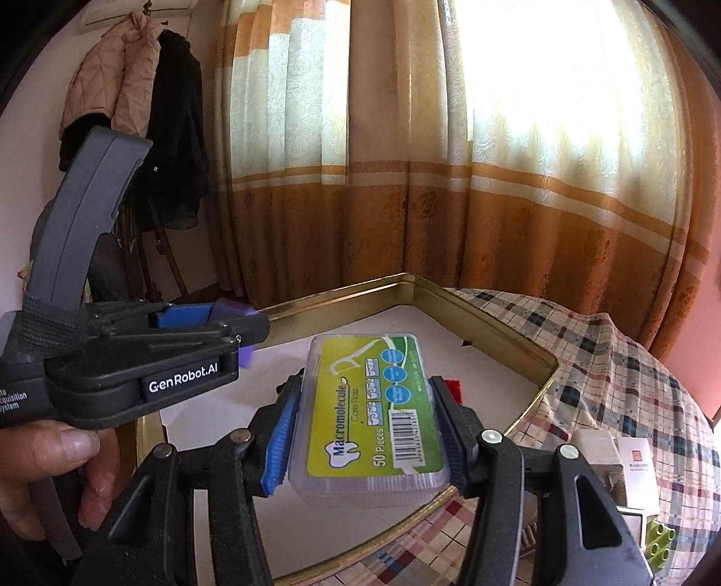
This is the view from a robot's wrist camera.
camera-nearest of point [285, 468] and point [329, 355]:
Point [285, 468]
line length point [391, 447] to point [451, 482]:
2 cm
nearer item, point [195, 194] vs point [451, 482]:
Point [451, 482]
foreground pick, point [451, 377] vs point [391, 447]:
Point [391, 447]
